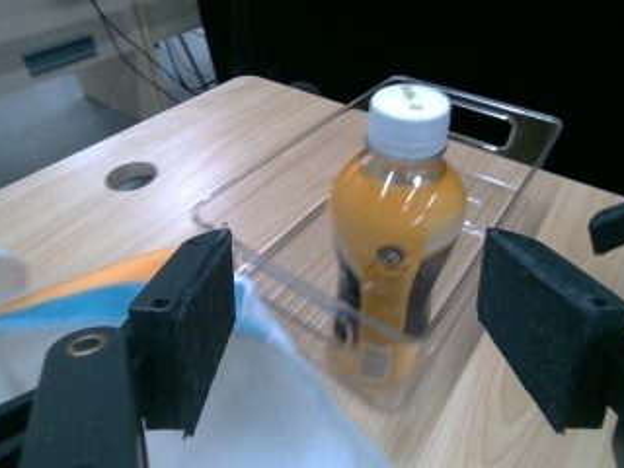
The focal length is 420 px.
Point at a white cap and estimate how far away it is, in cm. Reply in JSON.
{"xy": [410, 112], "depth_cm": 15.2}
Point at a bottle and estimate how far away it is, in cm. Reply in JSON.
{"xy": [398, 192], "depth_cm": 16.8}
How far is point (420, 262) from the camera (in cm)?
18.1
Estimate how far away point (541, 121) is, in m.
0.35
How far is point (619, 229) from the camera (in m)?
0.22
